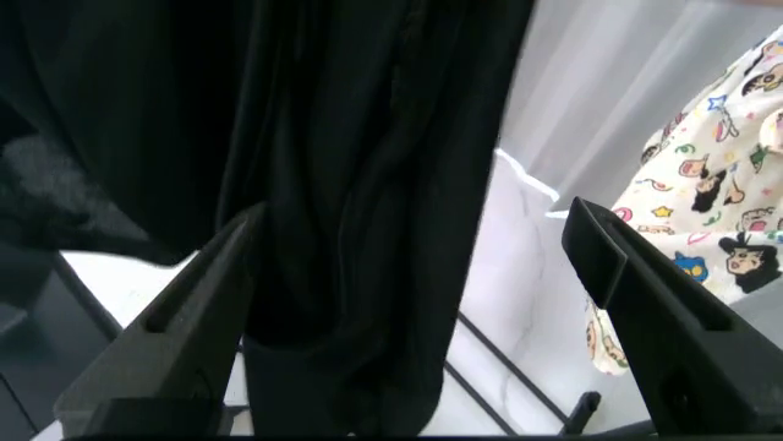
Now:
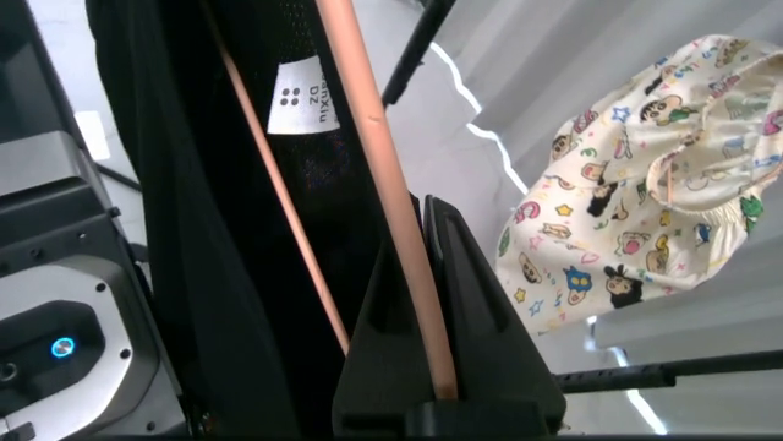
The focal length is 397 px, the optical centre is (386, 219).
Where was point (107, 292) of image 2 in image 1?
out of view
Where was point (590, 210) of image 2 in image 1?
[695, 207]
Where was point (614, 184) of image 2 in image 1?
[722, 172]
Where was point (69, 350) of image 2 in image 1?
out of view
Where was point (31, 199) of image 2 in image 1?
out of view
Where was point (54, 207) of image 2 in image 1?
out of view
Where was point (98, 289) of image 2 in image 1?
out of view
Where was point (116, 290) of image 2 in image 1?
out of view
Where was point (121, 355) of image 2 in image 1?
out of view
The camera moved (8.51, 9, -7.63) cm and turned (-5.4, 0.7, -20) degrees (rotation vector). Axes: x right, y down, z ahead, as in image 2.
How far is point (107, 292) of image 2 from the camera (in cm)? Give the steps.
Match in image 1: out of view, so can't triangulate
Estimated depth ≈ 32.9 cm
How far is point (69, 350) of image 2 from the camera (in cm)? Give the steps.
Match in image 1: out of view, so can't triangulate
Estimated depth ≈ 31.2 cm
